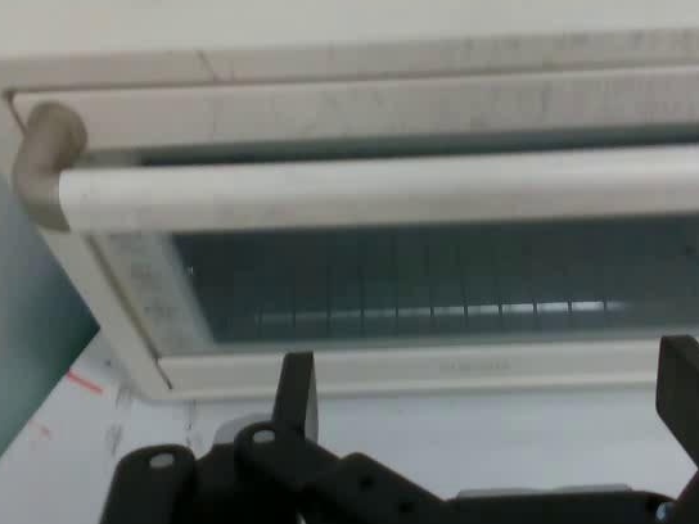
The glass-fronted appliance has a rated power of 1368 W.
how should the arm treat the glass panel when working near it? Don't knock or press the glass.
In this picture, how far from the camera is the shut oven door at 434,289 in mm? Depth: 545 millimetres.
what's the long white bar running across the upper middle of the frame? It's the handle of the glass-fronted door.
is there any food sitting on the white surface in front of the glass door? No, no food there.
Tell me how far into the scene the handle at 407,188 sits, measured from the camera. Use mm. Approximately 267 millimetres.
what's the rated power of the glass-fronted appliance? It's rated at 1368 W.
How far does the camera sit from the spot at 368,73 in mm? 287 millimetres, roughly.
